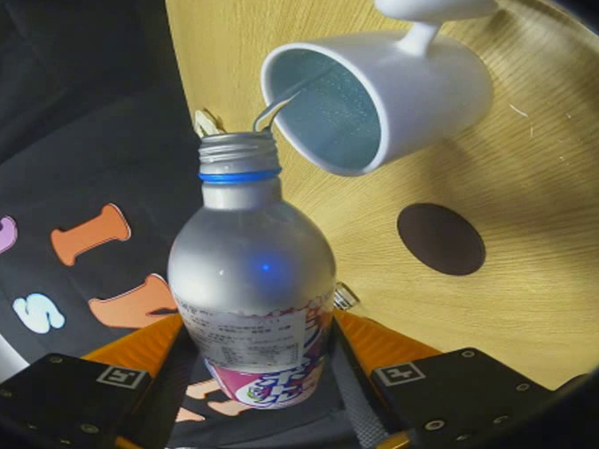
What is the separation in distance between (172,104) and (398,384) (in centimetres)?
77.3

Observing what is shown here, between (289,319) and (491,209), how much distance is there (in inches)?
5.36

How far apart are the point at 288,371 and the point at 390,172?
0.531 ft

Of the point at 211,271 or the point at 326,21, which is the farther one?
the point at 326,21

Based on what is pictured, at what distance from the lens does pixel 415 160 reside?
17.5cm

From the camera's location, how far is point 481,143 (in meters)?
0.126

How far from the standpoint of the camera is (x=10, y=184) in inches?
18.25

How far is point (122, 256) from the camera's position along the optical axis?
58.5 cm

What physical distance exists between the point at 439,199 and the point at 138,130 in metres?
0.685

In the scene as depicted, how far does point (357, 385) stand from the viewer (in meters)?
0.081

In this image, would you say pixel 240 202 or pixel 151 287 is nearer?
pixel 240 202

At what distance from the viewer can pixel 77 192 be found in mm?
546

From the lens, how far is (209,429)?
0.592 m

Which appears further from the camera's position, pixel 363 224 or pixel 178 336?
pixel 363 224

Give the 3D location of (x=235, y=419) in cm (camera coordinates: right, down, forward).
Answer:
(-14.4, 62.6, 61.7)

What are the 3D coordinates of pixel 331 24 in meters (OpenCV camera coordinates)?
(0.028, -0.143, 0.141)

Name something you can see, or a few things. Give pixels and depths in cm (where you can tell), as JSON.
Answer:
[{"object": "white cup", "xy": [386, 99], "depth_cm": 7.7}, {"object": "wooden table", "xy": [572, 236]}, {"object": "dark round coaster", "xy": [440, 239]}, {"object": "silver bottle", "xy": [251, 264], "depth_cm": 8.7}]

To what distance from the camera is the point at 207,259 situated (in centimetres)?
8.8
